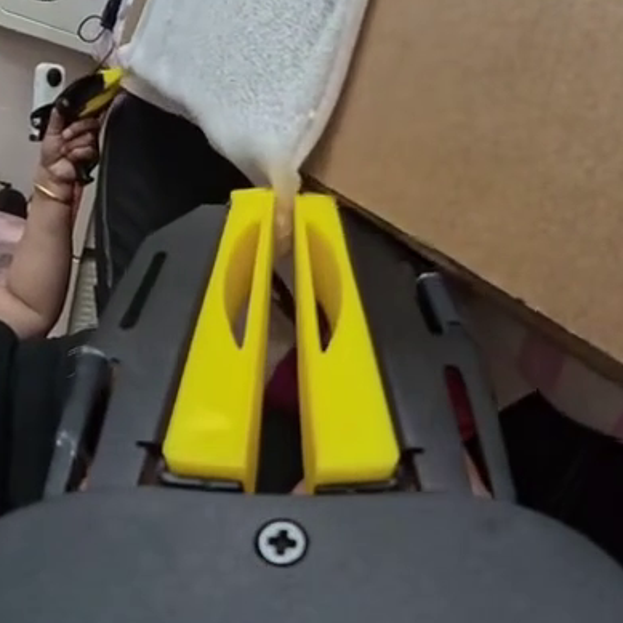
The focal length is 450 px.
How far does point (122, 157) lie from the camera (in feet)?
2.673

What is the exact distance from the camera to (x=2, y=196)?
5.528 ft

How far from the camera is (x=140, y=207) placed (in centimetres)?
83.4

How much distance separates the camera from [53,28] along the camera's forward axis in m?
1.400

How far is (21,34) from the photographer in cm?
147.9
